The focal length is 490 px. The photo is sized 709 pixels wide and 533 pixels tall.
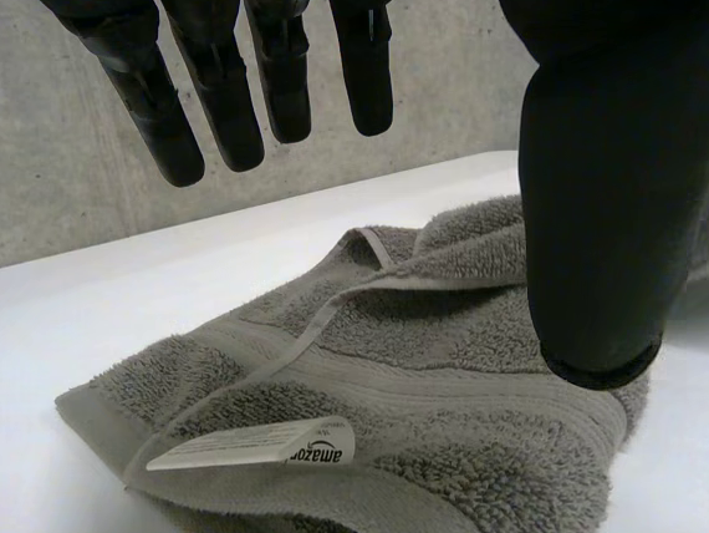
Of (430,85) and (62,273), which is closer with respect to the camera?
(62,273)

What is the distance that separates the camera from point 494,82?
0.888 metres

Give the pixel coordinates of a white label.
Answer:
(251, 446)

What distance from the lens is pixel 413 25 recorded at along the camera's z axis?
759 mm

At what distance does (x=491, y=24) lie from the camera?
0.850 metres

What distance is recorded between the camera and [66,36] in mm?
521

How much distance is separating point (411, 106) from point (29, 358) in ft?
2.075

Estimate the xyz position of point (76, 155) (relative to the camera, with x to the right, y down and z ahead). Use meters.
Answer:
(-0.310, -0.124, 0.550)

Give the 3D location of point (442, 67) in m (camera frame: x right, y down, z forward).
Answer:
(0.147, -0.333, 0.810)

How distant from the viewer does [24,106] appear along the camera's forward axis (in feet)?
1.686

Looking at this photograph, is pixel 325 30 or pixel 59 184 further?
pixel 325 30

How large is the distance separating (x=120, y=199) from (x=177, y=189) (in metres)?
0.067

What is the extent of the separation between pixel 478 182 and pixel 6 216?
583mm

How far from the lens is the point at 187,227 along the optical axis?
24.06 inches

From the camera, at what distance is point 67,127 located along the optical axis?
1.769 feet

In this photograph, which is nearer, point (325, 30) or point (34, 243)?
point (34, 243)

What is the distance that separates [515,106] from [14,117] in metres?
0.805

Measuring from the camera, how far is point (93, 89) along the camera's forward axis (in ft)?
1.787
